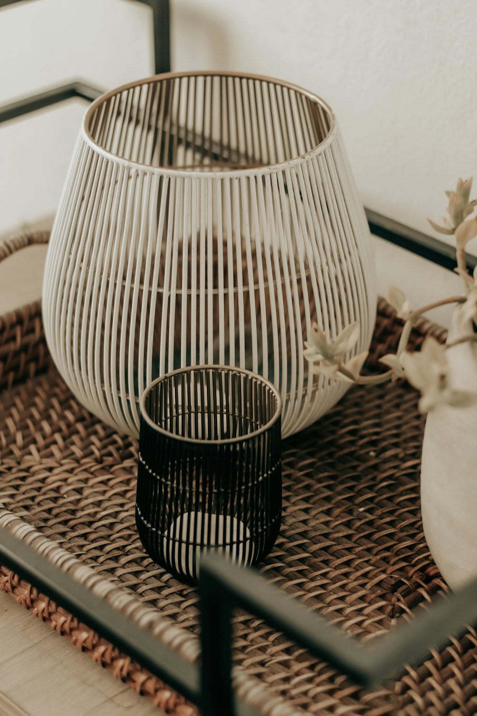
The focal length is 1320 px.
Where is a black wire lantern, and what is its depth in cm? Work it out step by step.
Pixel: (209, 468)
Opposite edges: (194, 580), (217, 367)
Span in the image = √((217 - 194)² + (580 - 367)²) = 214 px
True span ≈ 14.1 cm
Distance from the camera = focal length × true span / span in the image = 1320 × 14.1 / 214 = 87.0 cm
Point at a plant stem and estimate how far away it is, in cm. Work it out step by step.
Pixel: (418, 315)
Opposite edges: (396, 351), (462, 296)
Span in the image = √((462 - 396)² + (351 - 296)²) = 86 px
True span ≈ 5.1 cm
Distance from the camera = focal length × true span / span in the image = 1320 × 5.1 / 86 = 78.3 cm
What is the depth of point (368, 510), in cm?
97.0
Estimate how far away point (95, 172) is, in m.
0.905
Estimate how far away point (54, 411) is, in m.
1.073
